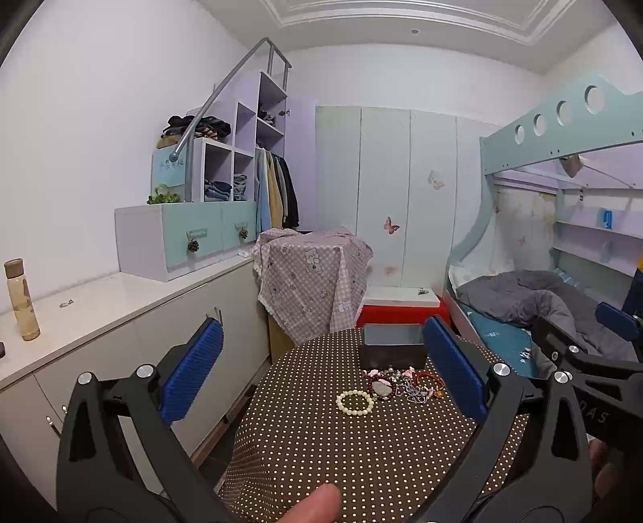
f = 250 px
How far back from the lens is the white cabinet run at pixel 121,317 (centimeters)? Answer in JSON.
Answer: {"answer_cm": 49.1}
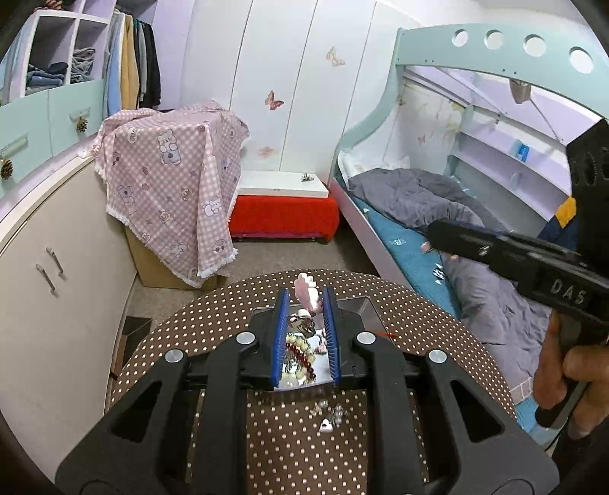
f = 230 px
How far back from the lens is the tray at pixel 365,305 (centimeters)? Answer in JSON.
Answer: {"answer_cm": 27.5}
